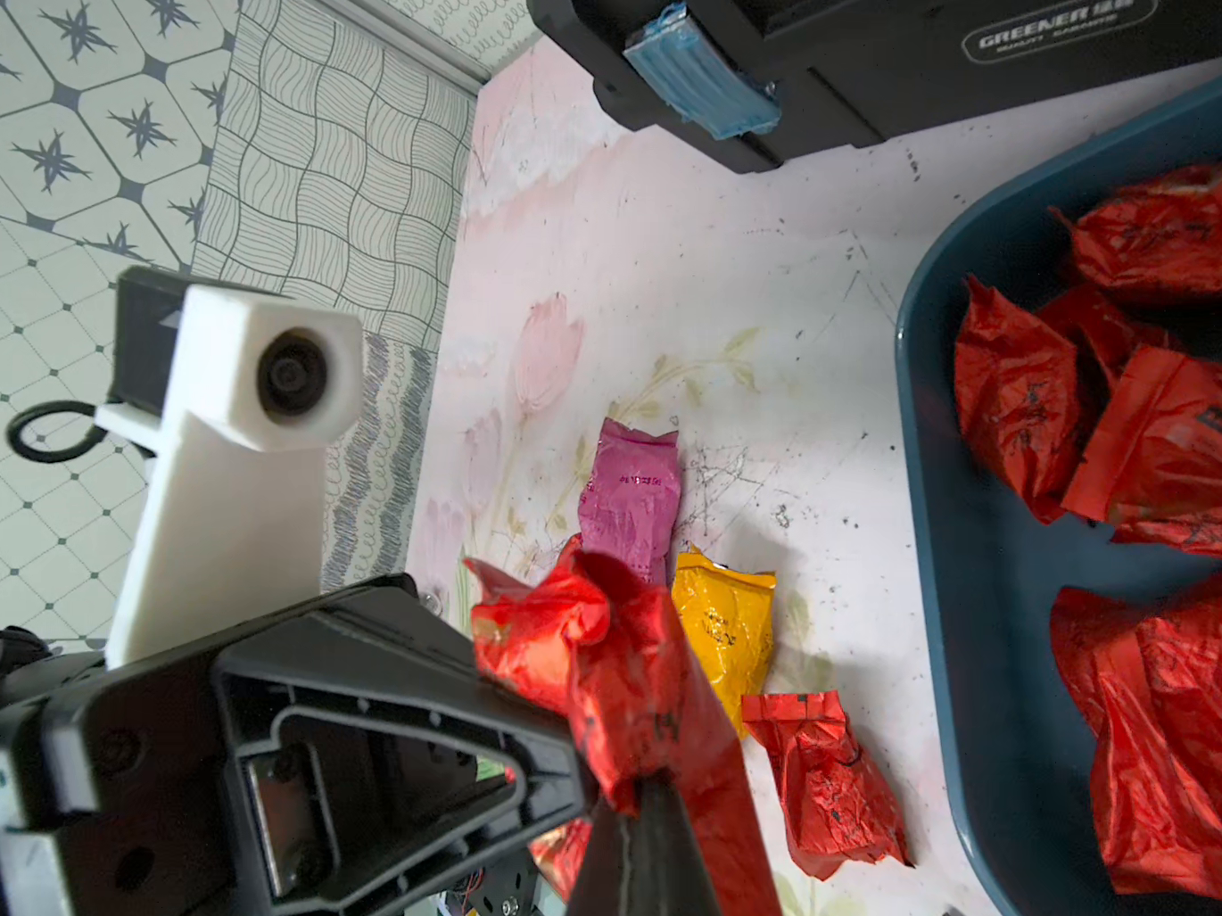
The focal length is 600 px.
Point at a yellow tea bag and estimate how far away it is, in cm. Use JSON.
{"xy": [721, 599], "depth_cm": 32.5}
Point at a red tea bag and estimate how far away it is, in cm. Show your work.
Position in the image: (839, 804)
Endpoints: (780, 797), (873, 764)
Apparent span = √((873 − 780)² + (797 − 764)²) = 99 px
Real span ≈ 4.5 cm
Distance from the camera = focal length × real span ÷ apparent span = 600 × 4.5 ÷ 99 = 27.3 cm
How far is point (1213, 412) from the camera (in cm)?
17.4
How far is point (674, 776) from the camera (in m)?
0.090
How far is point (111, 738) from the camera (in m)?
0.113
